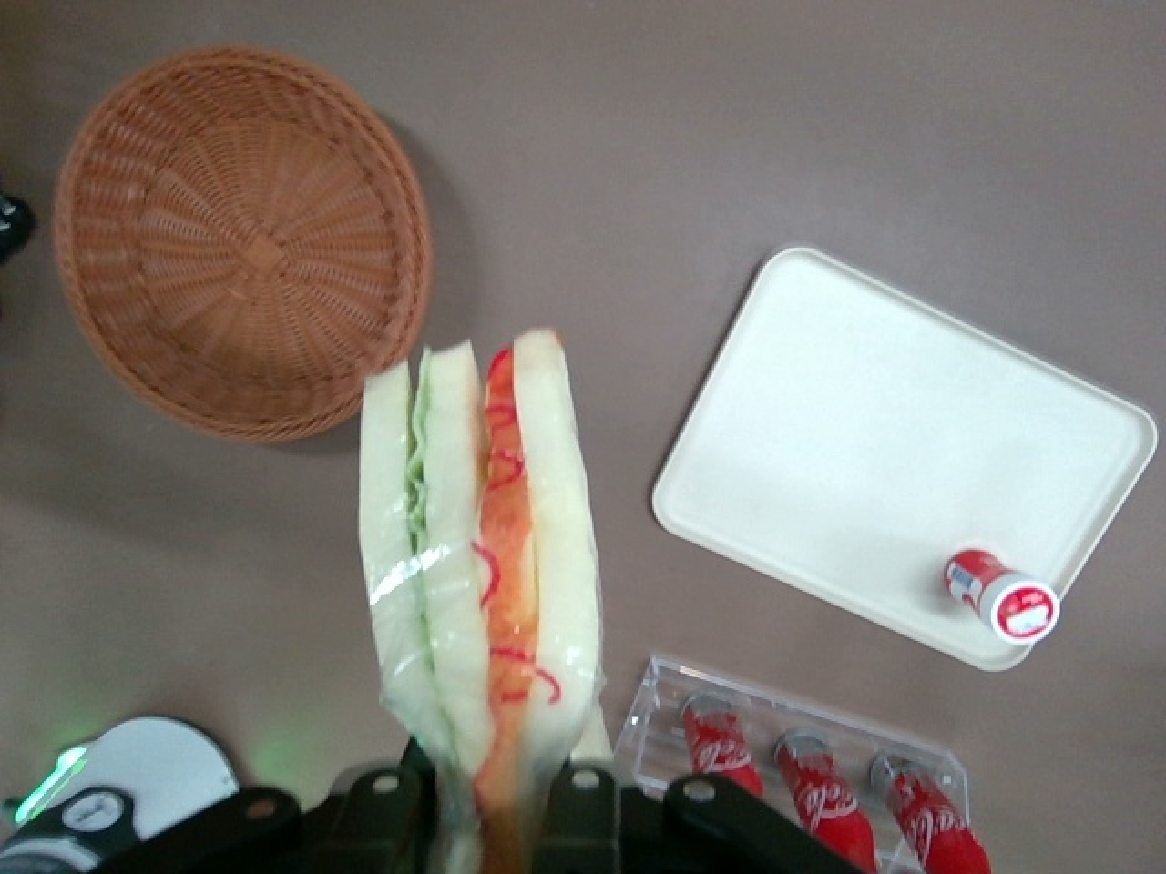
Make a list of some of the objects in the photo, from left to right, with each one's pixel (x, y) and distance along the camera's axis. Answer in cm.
1. brown wicker basket: [241, 239]; 57.1 cm
2. clear plastic container: [651, 741]; 67.4 cm
3. red cola bottle: [715, 738]; 59.7 cm
4. red cola bottle: [826, 805]; 59.6 cm
5. white rectangular tray: [848, 436]; 61.3 cm
6. red cola bottle: [940, 838]; 58.0 cm

